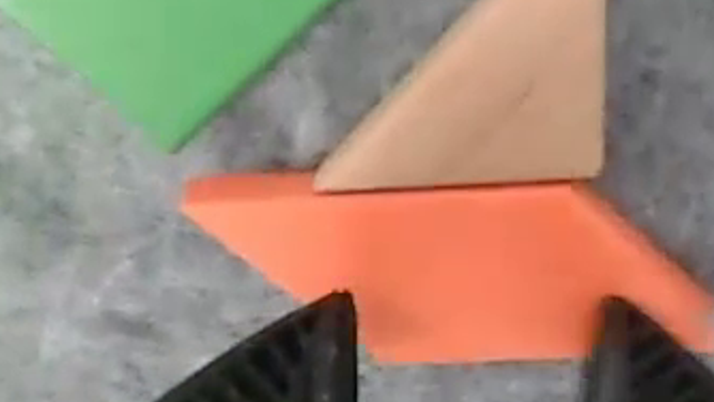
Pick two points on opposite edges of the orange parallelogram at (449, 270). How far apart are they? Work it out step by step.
Actual size ≈ 6.1 cm
Opposite edges: (252, 263), (692, 280)
Size in pixels = √((692 − 252)² + (280 − 263)²) = 440 px
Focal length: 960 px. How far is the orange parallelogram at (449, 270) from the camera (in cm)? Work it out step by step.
Distance = focal length × actual size / size in pixels = 960 × 6.1 / 440 = 13.3 cm
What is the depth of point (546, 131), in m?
0.12
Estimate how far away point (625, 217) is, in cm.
13.4
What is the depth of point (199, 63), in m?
0.12
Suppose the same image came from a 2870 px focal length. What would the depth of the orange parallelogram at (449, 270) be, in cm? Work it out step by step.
Distance = focal length × actual size / size in pixels = 2870 × 6.1 / 440 = 39.8 cm
